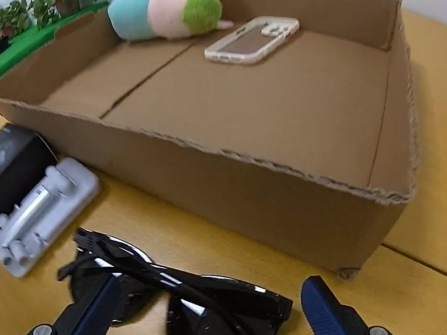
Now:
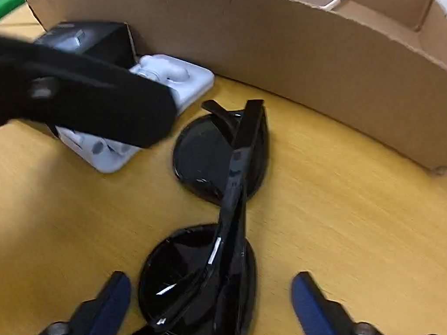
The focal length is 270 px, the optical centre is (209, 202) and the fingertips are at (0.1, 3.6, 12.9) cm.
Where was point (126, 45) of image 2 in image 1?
[45, 151]
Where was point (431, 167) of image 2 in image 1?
[335, 270]
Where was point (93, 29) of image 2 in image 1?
[19, 139]
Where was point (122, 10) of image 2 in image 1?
[40, 122]
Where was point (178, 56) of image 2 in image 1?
[78, 162]
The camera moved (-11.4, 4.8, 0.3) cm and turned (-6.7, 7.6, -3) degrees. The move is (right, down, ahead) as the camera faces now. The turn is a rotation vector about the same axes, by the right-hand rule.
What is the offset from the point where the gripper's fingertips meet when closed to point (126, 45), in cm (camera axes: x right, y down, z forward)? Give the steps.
Same point in image 1: (45, 151)
Lens distortion: too large to triangulate
Depth ≈ 18.2 cm
Right of the camera ≈ -6.7 cm
Down from the camera ≈ -12.7 cm
Offset = (right, down, depth) - fingertips = (-6.7, -12.7, 18.2) - (0.1, 3.6, 12.9) = (-6.8, -16.3, 5.3) cm
Would closing now pinch that exact spot? no
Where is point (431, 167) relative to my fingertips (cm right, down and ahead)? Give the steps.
Same point in image 1: (335, 270)
Lens distortion: too large to triangulate
Depth ≈ 14.2 cm
Right of the camera ≈ 15.8 cm
Down from the camera ≈ -2.5 cm
Offset = (right, down, depth) - fingertips = (15.8, -2.5, 14.2) - (0.1, 3.6, 12.9) = (15.7, -6.1, 1.3) cm
Would closing now pinch that exact spot? no
